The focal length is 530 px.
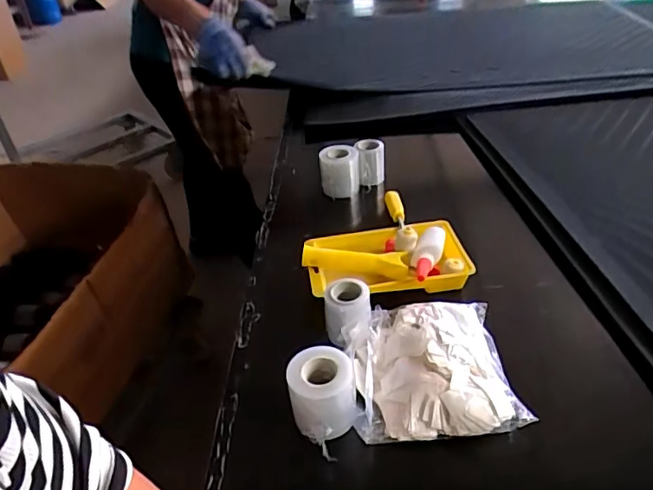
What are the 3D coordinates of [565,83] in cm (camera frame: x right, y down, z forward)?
(50.4, -34.0, 111.2)

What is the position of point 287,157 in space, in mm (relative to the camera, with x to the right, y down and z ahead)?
(-85, -193, 1160)

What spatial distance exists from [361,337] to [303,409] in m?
0.11

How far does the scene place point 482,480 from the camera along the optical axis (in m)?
0.47

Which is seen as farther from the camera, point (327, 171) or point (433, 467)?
point (327, 171)

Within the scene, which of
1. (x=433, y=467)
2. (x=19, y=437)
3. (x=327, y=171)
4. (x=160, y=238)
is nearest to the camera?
(x=19, y=437)

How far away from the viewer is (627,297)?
23.60 inches

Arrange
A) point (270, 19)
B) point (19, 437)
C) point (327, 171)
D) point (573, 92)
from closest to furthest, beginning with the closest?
point (19, 437) < point (327, 171) < point (573, 92) < point (270, 19)

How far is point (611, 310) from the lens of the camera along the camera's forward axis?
59.6 cm

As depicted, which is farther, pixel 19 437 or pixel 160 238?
pixel 160 238

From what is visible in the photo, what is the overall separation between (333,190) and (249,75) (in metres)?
0.48

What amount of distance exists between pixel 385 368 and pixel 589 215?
38.4 cm

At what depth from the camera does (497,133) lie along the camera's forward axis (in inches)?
42.32

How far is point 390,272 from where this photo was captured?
0.67 metres

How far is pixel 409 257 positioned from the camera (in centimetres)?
68.6

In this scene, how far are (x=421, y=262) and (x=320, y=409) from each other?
0.25 metres

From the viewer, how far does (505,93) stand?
1.17 m

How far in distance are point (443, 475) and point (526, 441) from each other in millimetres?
88

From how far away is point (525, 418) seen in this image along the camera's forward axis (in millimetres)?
494

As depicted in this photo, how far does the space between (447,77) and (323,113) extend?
28.5 centimetres

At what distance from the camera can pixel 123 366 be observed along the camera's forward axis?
146.8 cm

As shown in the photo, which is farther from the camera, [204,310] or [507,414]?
[204,310]

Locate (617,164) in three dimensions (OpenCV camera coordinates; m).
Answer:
(0.460, -0.127, 0.835)
